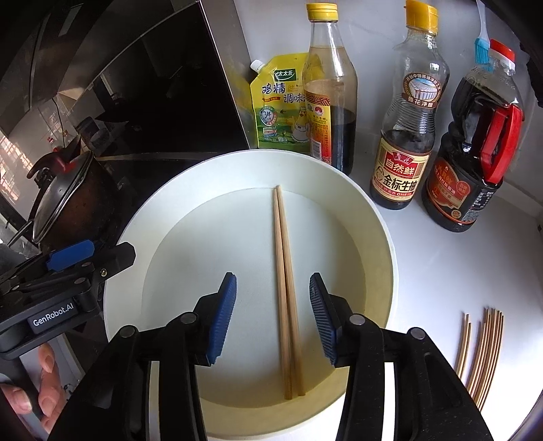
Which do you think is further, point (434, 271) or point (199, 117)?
point (199, 117)

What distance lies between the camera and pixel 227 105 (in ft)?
0.909

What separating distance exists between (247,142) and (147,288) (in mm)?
278

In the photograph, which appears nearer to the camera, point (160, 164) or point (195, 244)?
point (195, 244)

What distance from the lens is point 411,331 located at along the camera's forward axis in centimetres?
6.4

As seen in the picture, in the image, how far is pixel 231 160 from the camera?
0.813 feet

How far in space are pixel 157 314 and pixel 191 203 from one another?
0.511ft

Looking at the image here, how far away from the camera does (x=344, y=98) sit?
0.612ft

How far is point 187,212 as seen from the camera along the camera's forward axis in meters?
0.279

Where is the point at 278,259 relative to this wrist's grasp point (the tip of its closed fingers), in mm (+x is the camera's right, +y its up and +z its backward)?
(5, 7, -83)

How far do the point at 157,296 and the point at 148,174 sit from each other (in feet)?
1.115

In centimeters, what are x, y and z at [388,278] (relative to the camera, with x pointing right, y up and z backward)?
(8.7, -3.6, -13.7)

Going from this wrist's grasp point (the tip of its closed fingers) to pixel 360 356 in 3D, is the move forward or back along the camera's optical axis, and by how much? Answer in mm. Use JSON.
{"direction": "back", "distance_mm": 74}

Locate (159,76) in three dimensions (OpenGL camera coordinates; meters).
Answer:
(-0.197, 0.269, -0.247)

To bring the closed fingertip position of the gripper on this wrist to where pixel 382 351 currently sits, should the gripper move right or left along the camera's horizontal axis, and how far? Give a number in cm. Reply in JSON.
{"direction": "right", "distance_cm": 3.6}

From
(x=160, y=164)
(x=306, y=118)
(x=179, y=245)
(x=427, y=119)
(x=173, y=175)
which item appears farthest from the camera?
(x=160, y=164)

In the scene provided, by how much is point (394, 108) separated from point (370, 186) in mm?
125

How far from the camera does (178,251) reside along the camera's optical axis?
0.248 m

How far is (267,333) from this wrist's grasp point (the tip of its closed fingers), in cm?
7.7

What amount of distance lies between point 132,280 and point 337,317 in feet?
0.802

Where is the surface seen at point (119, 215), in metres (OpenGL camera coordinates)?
(-0.259, 0.026, -0.283)

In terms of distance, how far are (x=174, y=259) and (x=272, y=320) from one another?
0.144 meters

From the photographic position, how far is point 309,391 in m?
0.140

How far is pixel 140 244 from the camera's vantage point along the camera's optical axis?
9.13 inches

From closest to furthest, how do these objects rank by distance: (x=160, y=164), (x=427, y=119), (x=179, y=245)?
(x=427, y=119) → (x=179, y=245) → (x=160, y=164)

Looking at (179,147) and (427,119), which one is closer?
(427,119)

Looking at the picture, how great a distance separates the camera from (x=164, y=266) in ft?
0.786
